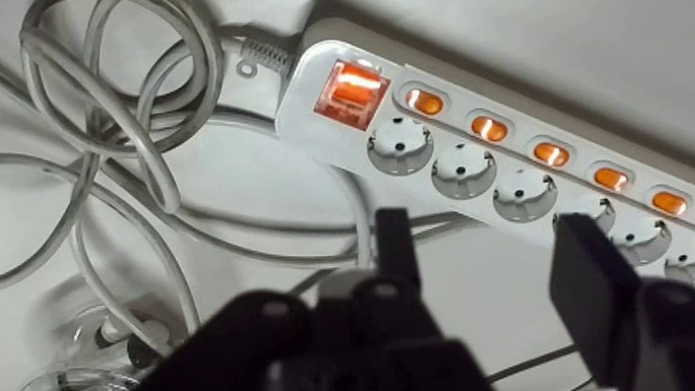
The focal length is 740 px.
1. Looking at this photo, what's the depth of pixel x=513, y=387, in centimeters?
Roughly 59.9 centimeters
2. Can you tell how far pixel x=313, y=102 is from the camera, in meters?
Roughly 0.420 meters
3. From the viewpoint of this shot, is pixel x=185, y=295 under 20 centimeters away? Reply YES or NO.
NO
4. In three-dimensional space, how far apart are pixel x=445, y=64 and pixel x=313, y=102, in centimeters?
Roughly 8.3 centimeters
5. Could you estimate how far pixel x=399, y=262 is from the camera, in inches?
Roughly 5.7 inches
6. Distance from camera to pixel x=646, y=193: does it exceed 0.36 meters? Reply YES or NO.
YES
